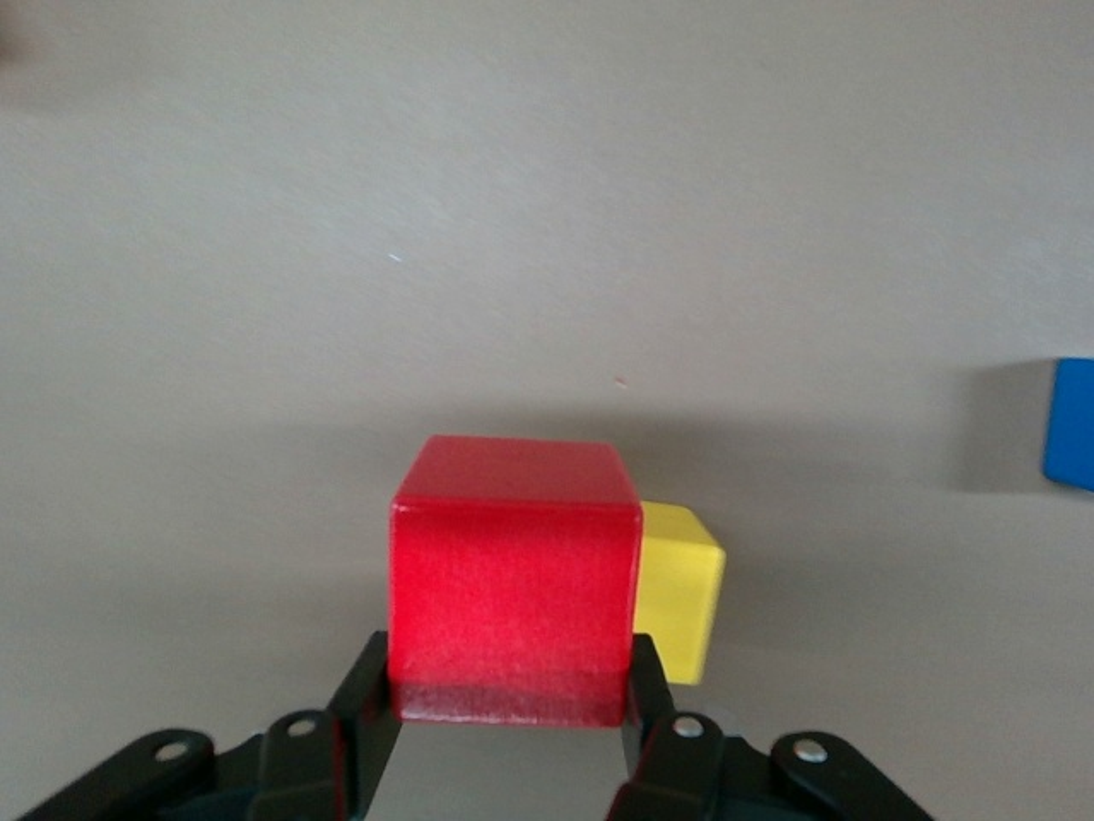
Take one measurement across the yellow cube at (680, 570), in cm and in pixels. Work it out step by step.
Physical span: about 6.4 cm
Opposite edges: (674, 682), (685, 506)
Span in the image = sqrt((685 - 674)^2 + (682 - 506)^2) = 176 px
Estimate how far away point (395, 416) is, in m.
0.255
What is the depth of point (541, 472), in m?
0.152
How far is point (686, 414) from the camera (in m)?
0.257
